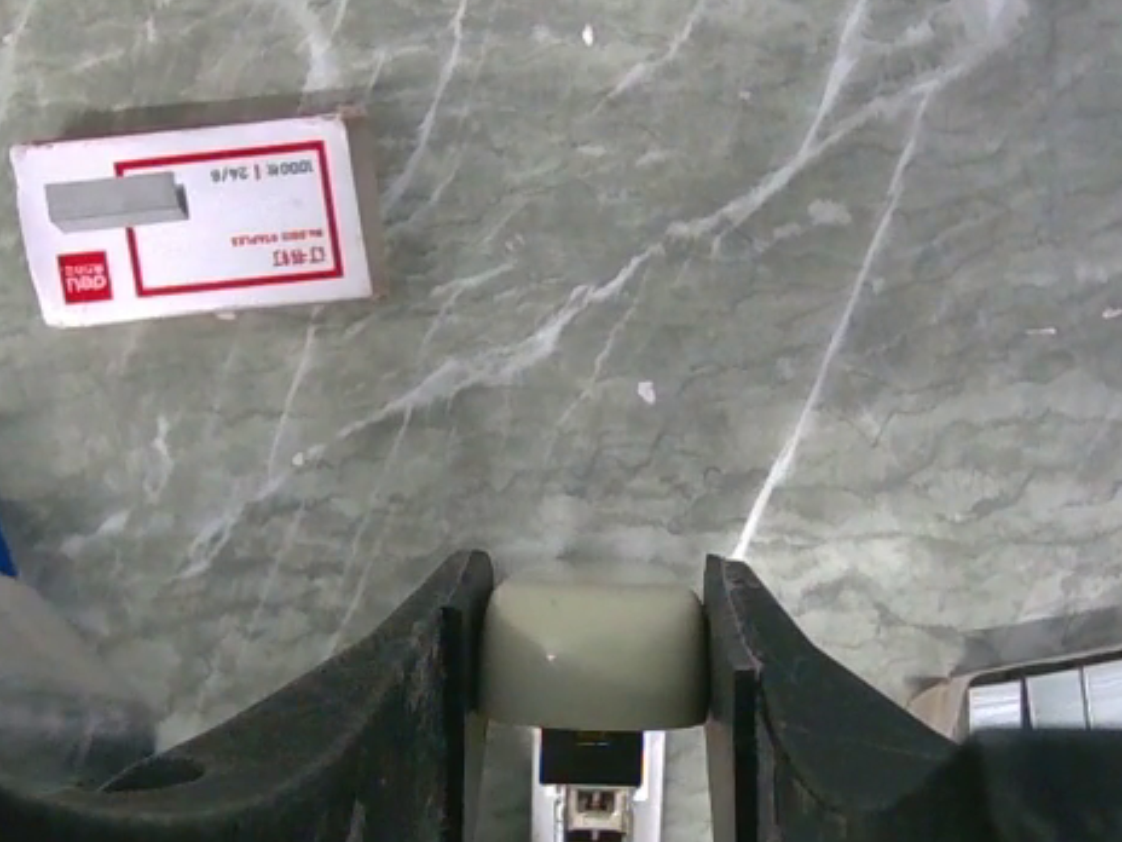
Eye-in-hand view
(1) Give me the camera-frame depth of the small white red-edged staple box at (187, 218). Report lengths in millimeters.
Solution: Around 209 mm.
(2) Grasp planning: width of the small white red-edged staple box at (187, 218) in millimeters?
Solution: About 36 mm across.
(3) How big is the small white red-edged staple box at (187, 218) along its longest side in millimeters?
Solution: Around 71 mm long.
